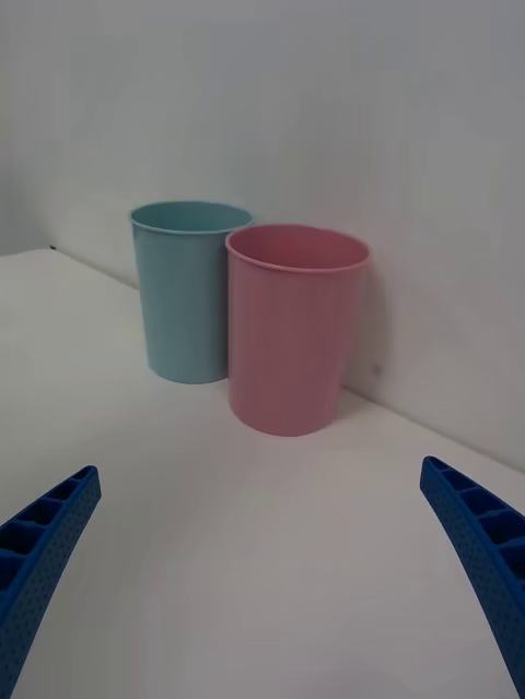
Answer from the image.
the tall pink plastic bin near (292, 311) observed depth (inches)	17.4
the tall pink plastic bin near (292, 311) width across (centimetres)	14.6
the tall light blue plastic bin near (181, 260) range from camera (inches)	20.3
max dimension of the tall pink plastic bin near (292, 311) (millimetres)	265
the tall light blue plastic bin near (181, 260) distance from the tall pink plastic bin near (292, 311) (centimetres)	16.2
